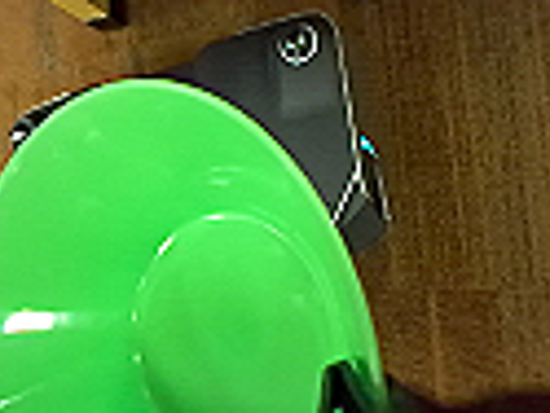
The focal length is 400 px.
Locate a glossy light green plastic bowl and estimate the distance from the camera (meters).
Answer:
(147, 265), 0.196 meters

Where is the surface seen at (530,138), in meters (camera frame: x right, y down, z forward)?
(0.454, -0.122, 0.685)

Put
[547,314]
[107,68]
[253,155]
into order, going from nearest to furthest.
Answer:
[253,155] < [547,314] < [107,68]

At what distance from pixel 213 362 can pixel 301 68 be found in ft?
1.484

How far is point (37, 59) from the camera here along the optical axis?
1.128 meters

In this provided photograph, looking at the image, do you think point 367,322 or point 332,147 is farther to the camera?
point 332,147

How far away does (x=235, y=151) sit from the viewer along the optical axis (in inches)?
6.30

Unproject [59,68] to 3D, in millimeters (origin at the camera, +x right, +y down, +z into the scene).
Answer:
(-576, -373, 1094)

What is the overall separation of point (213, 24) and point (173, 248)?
85.3 cm

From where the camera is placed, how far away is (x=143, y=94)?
161 millimetres

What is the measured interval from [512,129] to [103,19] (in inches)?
37.67

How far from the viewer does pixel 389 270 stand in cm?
77.7

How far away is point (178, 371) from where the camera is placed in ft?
0.595

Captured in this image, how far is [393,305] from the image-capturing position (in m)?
0.775

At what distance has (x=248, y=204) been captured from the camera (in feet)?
0.565

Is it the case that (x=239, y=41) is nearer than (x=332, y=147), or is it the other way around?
(x=332, y=147)

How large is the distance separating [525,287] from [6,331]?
767 mm

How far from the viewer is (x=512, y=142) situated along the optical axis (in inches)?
27.38
